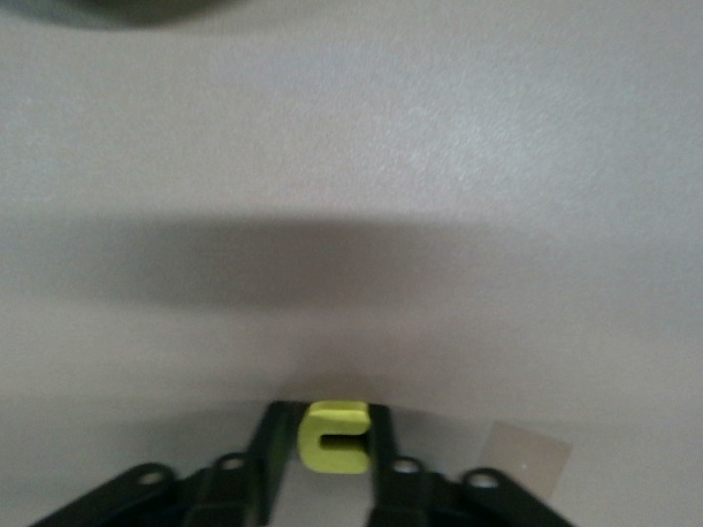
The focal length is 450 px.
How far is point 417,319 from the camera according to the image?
0.493ft

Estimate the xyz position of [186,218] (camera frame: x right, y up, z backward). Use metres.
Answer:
(-0.054, 0.015, -0.148)

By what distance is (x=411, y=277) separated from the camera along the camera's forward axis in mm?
148

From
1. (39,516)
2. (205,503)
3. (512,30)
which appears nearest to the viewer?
(205,503)

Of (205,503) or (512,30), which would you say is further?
(512,30)

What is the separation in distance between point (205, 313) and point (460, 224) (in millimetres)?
91

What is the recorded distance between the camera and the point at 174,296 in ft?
0.50

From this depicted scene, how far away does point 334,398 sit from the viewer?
0.508 feet

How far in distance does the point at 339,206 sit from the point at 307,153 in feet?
0.07

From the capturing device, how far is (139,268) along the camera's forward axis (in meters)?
0.15

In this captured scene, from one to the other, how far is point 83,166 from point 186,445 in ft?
0.34

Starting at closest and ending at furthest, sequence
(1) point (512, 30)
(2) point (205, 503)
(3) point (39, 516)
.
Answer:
1. (2) point (205, 503)
2. (1) point (512, 30)
3. (3) point (39, 516)

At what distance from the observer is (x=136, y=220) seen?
14.8 cm

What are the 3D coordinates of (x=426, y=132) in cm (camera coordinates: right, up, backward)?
(2.4, 4.2, -14.2)

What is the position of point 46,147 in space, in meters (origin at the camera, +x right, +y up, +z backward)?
(-0.099, 0.038, -0.146)

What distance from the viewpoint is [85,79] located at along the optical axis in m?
0.14

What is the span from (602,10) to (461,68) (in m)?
0.05

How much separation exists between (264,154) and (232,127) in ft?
0.04

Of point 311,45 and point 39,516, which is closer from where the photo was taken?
point 311,45

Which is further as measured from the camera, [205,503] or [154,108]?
[154,108]

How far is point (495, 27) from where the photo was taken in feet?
0.45

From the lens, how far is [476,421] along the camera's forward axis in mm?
154

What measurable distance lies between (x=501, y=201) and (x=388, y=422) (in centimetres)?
8.0
